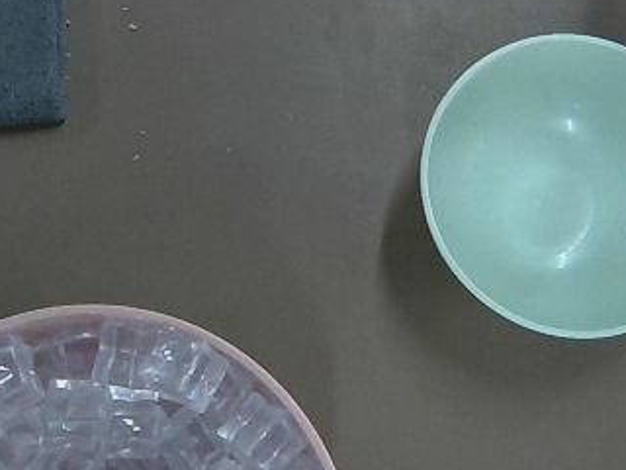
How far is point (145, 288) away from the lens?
0.440 meters

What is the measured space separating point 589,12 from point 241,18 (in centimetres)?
18.1

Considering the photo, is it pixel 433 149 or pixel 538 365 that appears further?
pixel 538 365

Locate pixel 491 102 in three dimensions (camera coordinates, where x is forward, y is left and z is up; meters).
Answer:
(0.422, -0.084, 0.062)

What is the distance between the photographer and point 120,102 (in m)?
0.449

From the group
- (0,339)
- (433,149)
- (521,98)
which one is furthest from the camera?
(521,98)

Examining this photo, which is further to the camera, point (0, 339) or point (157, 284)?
point (157, 284)

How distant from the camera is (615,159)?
0.434 m

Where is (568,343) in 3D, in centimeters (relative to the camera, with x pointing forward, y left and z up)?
(44.3, -12.3, -5.2)

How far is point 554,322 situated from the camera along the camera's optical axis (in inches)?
15.49

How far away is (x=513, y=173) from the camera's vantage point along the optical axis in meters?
0.442

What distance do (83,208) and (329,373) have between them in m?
0.144

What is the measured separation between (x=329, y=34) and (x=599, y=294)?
18.2cm

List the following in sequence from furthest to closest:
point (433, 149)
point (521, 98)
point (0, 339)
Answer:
1. point (521, 98)
2. point (433, 149)
3. point (0, 339)

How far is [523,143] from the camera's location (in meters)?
0.441

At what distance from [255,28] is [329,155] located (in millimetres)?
76

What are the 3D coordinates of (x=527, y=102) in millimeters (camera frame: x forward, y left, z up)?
(430, -103, 63)

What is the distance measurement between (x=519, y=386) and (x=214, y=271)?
0.512 ft

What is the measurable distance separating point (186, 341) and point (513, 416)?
177 millimetres

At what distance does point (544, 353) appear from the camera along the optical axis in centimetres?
44.2

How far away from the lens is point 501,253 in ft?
1.424

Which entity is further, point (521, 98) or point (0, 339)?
point (521, 98)

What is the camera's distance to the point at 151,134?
44.8cm
